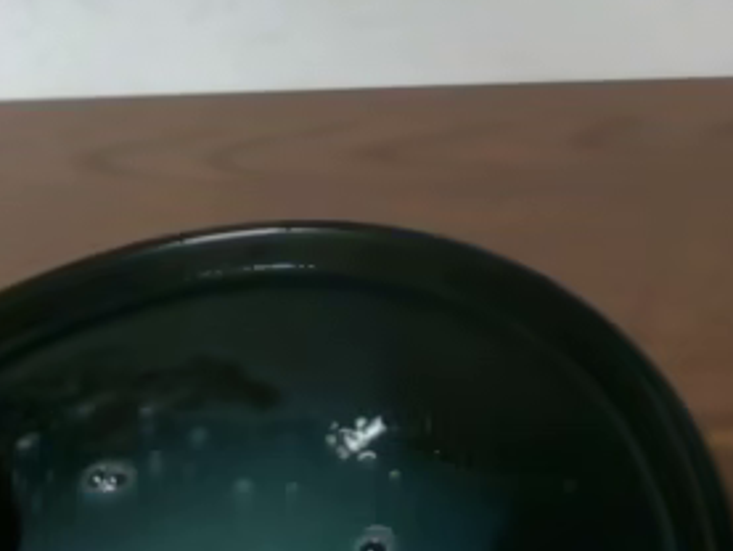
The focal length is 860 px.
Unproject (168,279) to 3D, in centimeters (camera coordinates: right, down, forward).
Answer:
(-9.8, 0.1, 43.8)

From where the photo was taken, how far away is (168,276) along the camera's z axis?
438 millimetres

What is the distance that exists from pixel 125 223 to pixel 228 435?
205 millimetres

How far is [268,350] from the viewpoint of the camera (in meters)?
0.385

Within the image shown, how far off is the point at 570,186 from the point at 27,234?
0.315 m

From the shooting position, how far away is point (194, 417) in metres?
0.359

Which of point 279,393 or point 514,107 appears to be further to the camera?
point 514,107

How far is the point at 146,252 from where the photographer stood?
43.8 cm

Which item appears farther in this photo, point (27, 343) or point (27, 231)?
point (27, 231)

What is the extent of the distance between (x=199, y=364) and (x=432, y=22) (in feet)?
1.038

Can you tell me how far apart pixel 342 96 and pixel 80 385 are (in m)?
0.311

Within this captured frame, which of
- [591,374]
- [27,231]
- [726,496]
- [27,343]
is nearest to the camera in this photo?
[726,496]

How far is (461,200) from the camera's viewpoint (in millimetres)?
480

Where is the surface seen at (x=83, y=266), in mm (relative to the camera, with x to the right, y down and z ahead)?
(-139, -6, 435)

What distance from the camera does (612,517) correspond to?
0.946 feet

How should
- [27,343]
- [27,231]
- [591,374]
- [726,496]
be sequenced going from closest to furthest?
[726,496]
[591,374]
[27,343]
[27,231]

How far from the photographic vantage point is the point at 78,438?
1.178 ft

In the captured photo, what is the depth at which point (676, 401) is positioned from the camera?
0.312 metres

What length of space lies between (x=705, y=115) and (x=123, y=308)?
367 mm

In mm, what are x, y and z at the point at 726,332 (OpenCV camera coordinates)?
(155, 24, 361)

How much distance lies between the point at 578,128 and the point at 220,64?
271 millimetres

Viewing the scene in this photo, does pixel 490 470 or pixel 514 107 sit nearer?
pixel 490 470

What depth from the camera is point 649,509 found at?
0.287 m
